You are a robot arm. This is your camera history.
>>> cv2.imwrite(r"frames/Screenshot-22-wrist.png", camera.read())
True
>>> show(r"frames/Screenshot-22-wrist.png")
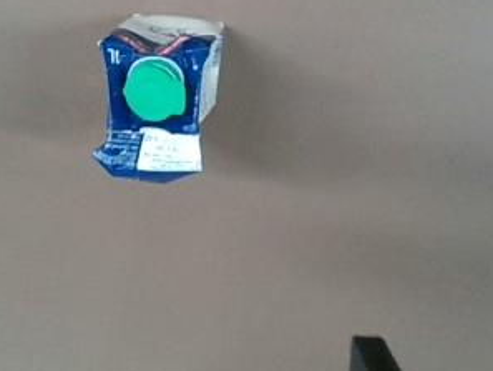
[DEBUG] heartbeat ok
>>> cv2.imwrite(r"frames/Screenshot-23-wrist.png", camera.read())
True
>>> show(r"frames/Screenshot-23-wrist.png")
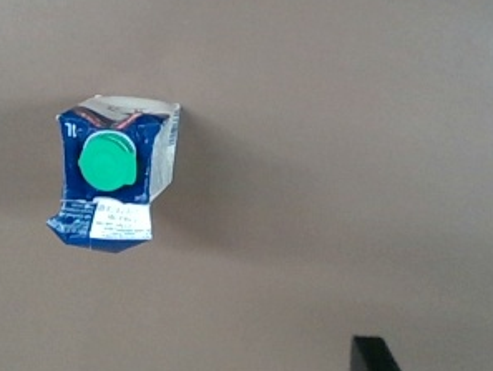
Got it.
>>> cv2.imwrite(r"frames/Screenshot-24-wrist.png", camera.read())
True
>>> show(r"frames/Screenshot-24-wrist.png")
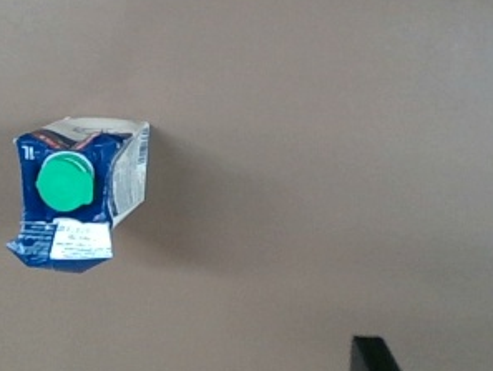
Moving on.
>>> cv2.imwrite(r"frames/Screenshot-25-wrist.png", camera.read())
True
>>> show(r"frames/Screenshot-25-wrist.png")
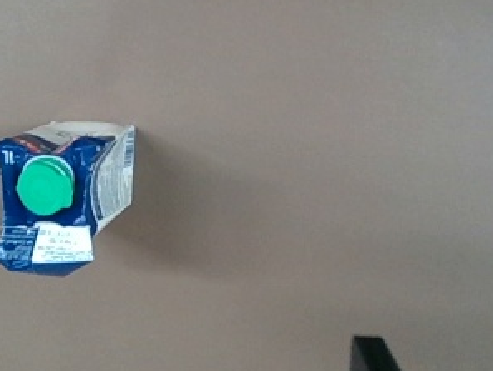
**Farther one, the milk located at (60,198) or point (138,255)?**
point (138,255)

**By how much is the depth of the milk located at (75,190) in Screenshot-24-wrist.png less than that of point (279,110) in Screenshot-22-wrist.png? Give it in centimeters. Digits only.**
17.6

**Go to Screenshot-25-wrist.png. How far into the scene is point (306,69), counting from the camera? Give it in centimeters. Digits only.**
55.7

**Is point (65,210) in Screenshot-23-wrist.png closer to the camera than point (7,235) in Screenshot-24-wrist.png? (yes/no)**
yes

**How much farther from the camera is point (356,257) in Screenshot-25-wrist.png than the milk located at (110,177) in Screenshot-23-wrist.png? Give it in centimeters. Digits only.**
22.6

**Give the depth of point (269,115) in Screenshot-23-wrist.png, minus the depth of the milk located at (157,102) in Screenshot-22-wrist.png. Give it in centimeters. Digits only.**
22.1

